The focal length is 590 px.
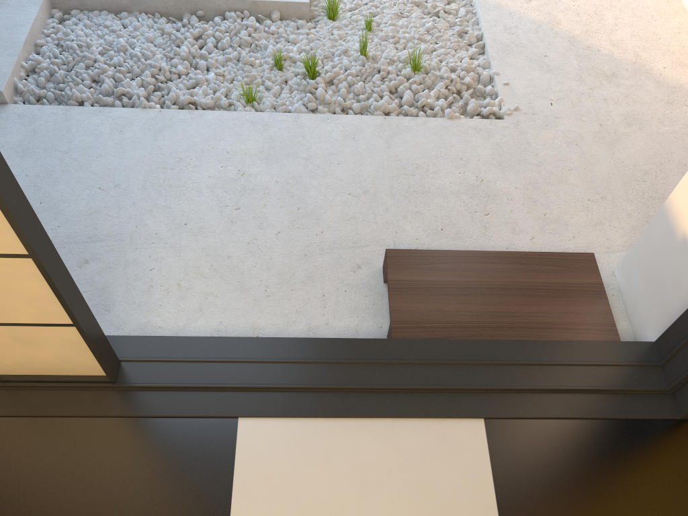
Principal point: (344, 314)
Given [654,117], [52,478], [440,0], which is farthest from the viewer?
[440,0]

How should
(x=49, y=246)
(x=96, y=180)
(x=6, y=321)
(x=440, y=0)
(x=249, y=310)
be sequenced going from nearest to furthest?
(x=49, y=246)
(x=6, y=321)
(x=249, y=310)
(x=96, y=180)
(x=440, y=0)

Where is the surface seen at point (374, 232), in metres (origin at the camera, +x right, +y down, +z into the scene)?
(0.11, -0.29, 2.12)

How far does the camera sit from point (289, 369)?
64.8 inches

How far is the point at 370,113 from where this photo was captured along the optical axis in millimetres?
2497

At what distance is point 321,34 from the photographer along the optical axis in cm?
276

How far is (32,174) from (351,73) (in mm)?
1347

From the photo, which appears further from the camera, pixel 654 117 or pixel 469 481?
pixel 654 117

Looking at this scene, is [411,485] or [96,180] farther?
[96,180]

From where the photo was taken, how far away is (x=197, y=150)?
2.29m

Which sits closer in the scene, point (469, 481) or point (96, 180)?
point (469, 481)

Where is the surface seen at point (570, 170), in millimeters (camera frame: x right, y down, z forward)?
(892, -564, 2339)

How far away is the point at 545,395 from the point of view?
1656mm

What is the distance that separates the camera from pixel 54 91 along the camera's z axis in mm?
2421

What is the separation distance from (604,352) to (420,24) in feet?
6.30

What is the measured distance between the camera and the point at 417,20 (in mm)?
2864

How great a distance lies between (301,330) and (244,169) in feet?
2.43

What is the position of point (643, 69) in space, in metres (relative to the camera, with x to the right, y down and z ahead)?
(1.37, -1.12, 2.72)

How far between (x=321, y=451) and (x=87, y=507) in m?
0.58

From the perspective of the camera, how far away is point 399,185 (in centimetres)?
225

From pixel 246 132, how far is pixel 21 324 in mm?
1294

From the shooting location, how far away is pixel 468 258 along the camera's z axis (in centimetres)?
195

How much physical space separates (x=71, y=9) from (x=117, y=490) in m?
2.39
